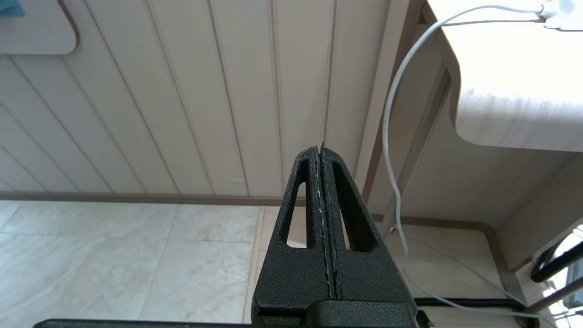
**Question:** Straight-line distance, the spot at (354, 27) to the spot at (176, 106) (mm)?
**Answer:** 443 mm

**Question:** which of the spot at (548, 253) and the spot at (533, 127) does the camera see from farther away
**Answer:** the spot at (548, 253)

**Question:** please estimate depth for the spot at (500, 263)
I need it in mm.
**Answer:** 848 mm

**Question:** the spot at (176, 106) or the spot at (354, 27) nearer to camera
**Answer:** the spot at (354, 27)

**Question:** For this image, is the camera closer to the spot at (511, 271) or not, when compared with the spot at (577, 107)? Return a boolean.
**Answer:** false

